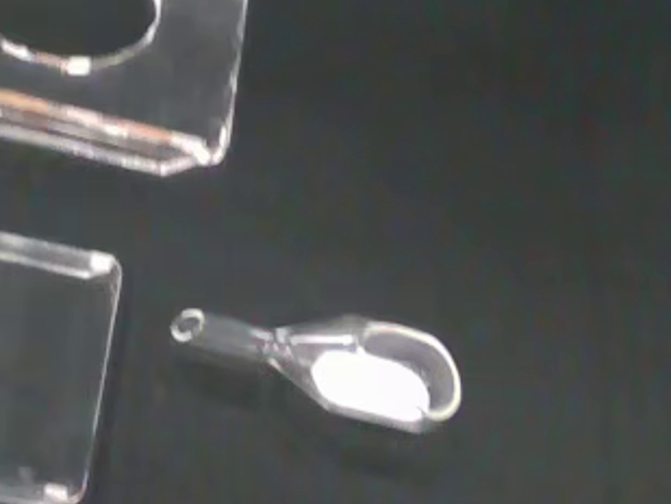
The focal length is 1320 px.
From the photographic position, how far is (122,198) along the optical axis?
1.629 ft

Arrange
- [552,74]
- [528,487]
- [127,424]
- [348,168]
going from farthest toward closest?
[552,74]
[348,168]
[528,487]
[127,424]

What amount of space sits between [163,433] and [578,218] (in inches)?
8.36

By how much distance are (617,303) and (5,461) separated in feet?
0.845

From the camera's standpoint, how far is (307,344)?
47.7 centimetres

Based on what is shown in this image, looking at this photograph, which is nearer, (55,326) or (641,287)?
(55,326)

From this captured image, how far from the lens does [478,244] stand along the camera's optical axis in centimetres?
54.1

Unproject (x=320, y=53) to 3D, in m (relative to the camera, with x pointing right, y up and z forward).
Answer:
(-0.007, 0.086, 0.569)

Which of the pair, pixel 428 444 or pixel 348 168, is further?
pixel 348 168

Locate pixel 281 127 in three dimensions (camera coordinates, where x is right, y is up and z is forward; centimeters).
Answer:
(-2.2, 5.1, 54.0)

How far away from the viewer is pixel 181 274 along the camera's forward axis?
0.487 meters

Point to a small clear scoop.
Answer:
(355, 374)

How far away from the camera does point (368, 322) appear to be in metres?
0.488

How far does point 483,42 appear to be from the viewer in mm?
605

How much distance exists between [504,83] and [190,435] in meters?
0.233

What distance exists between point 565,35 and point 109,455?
0.309 m

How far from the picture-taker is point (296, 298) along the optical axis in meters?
0.498

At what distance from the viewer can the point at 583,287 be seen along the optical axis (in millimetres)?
547
